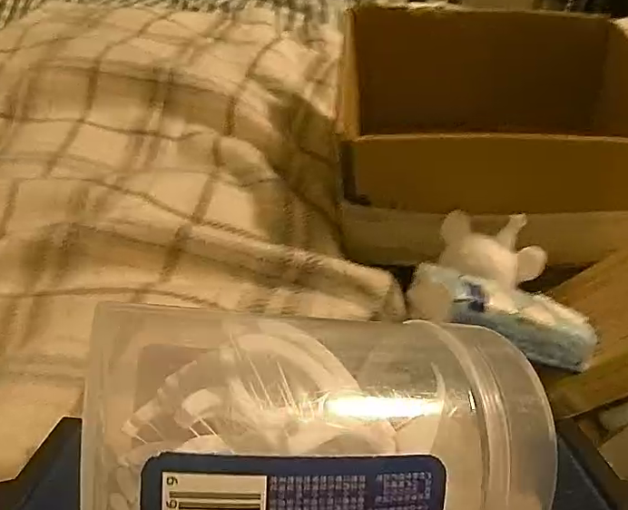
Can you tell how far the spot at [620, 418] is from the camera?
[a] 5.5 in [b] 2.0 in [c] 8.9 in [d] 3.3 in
c

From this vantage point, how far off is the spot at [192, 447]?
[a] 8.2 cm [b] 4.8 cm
a

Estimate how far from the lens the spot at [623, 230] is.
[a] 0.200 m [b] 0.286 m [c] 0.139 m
b

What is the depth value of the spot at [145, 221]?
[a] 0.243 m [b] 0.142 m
a

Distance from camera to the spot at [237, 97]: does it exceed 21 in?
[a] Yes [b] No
b

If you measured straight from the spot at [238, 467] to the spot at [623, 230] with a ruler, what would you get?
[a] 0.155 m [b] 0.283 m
b

